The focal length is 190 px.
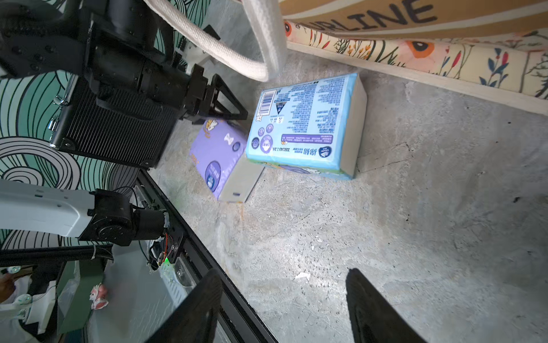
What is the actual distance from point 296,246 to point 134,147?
51.0 cm

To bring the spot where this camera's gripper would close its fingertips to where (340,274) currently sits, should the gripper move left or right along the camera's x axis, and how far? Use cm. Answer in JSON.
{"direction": "right", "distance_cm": 6.9}

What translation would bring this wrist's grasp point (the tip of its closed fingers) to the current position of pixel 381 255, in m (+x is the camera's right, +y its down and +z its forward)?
(0.105, 0.032, 0.103)

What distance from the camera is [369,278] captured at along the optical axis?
200 mm

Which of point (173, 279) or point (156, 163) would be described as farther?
point (156, 163)

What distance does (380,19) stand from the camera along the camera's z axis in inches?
6.27

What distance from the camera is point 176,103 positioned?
0.927ft

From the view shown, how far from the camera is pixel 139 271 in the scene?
50.1 centimetres

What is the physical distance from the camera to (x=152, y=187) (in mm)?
566

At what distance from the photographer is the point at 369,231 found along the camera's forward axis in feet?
0.687

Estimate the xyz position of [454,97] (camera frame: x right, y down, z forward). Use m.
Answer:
(0.175, -0.067, 0.192)

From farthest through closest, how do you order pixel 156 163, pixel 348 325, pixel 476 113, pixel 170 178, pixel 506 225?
pixel 156 163 → pixel 170 178 → pixel 348 325 → pixel 476 113 → pixel 506 225

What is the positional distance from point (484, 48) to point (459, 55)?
0.018 m

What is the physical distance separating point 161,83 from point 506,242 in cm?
39.4

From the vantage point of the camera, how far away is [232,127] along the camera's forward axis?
12.29 inches

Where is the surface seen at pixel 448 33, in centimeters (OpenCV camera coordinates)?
(13.1, -9.8, 14.8)

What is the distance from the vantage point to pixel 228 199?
300 millimetres

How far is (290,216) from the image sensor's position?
0.271 metres

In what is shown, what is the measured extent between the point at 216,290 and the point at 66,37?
29.5 centimetres

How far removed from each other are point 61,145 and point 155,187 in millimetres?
204

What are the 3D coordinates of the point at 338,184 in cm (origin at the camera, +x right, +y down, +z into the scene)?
(7.4, 1.7, 24.0)

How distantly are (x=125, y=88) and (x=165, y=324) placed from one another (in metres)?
0.291

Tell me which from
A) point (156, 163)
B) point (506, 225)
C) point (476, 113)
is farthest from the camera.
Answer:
point (156, 163)

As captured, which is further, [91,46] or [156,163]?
[156,163]

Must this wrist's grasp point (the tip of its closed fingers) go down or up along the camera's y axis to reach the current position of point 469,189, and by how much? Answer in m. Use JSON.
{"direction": "up", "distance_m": 0.034}

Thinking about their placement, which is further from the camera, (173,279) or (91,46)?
(173,279)

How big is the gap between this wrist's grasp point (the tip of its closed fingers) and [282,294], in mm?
188
